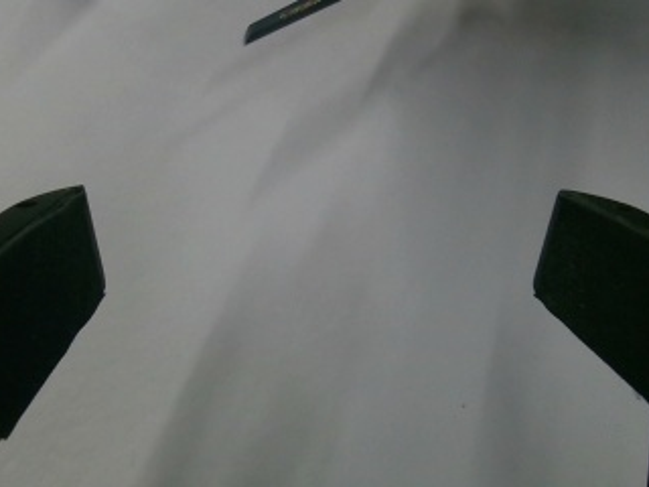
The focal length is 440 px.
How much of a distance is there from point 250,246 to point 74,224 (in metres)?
0.091

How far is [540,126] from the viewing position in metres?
0.207

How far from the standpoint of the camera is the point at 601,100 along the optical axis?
21.8 centimetres

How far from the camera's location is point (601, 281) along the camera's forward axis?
0.257 feet

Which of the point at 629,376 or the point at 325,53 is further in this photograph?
the point at 325,53

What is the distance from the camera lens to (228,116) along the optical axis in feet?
0.623

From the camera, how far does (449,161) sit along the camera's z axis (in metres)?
0.193

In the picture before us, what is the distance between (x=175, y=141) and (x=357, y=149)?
0.077 meters

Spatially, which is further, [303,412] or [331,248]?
[331,248]

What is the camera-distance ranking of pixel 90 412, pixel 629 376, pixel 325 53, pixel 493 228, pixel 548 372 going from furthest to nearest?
pixel 325 53 → pixel 493 228 → pixel 548 372 → pixel 90 412 → pixel 629 376

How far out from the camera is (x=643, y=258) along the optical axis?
0.071 meters

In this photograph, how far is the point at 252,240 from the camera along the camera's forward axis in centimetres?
16.6

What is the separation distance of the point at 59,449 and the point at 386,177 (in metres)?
0.151

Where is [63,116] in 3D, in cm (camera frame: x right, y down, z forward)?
(-11.1, -5.4, 18.0)

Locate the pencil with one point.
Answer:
(289, 17)

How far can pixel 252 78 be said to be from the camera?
20.1cm

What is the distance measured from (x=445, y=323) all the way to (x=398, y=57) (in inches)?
5.14

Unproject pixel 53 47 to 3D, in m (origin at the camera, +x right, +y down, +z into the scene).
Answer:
(-0.126, -0.091, 0.195)
